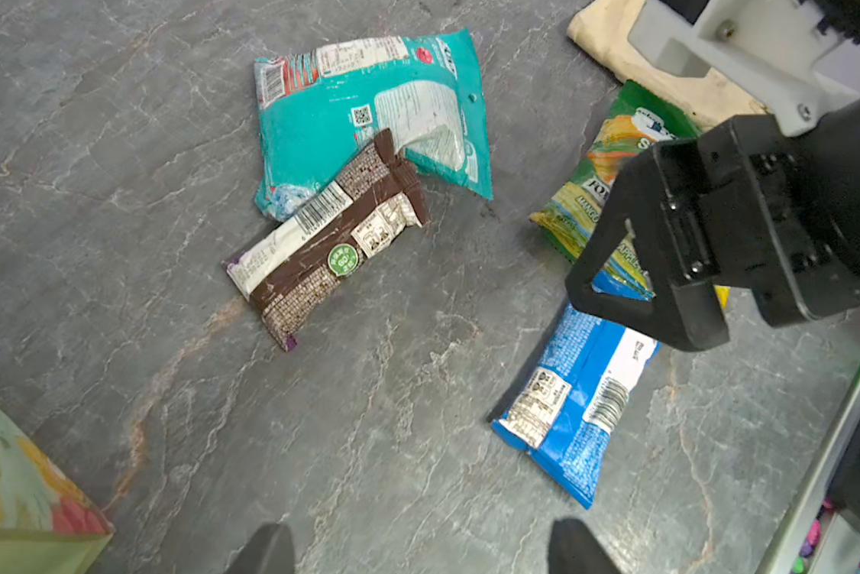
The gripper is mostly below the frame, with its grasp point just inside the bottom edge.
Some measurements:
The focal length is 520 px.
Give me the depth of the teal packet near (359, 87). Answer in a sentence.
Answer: Relative to the camera, the teal packet near (359, 87) sits at a depth of 327 mm.
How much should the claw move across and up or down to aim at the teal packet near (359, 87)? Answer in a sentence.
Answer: Relative to where the gripper currently aims, the teal packet near (359, 87) lies 29 mm to the left and 33 mm up.
